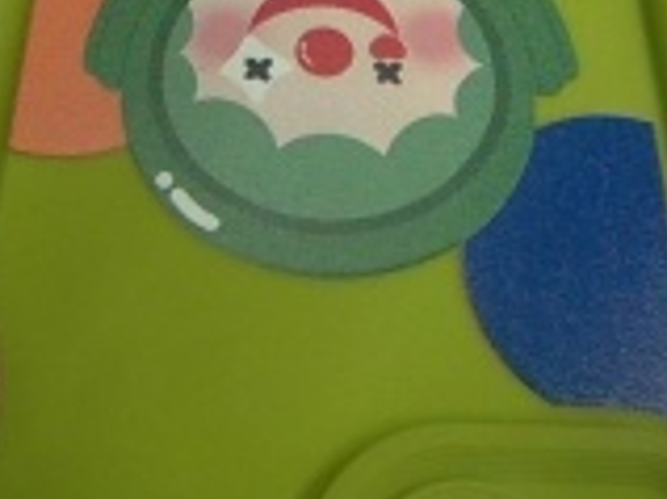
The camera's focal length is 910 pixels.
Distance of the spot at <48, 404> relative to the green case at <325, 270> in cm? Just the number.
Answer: 2.5
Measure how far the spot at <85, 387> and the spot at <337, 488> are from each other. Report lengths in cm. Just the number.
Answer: 2.1
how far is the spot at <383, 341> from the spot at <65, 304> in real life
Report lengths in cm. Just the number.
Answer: 2.6
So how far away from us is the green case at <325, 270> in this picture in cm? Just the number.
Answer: 7.5
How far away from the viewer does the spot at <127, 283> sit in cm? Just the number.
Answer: 7.4
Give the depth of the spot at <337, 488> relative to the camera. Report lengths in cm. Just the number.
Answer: 6.7
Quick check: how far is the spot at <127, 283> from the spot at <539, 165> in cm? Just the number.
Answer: 3.6
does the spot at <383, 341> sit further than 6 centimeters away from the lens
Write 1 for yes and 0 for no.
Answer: 1
